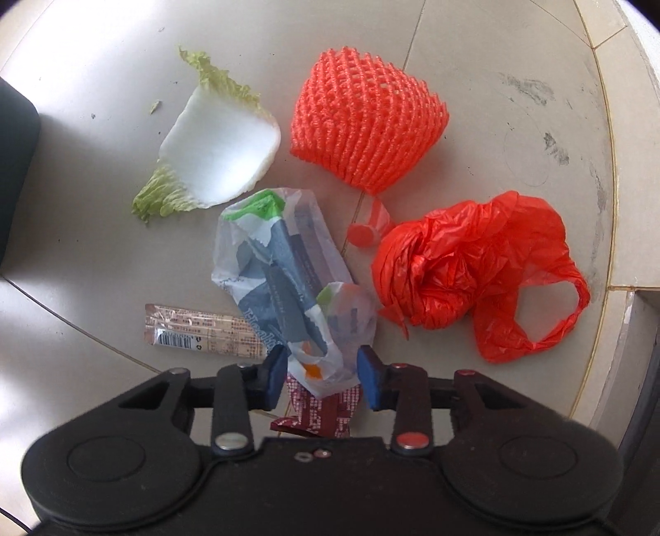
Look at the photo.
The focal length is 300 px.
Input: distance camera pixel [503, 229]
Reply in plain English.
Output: 14.7 cm, roughly.
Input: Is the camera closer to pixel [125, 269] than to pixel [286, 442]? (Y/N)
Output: N.
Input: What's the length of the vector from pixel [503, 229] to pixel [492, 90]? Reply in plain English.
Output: About 16.1 cm.
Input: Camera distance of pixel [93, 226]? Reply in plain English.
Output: Somewhere near 18.0 cm.
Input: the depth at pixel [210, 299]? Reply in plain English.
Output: The camera is 18.7 cm from pixel [210, 299].
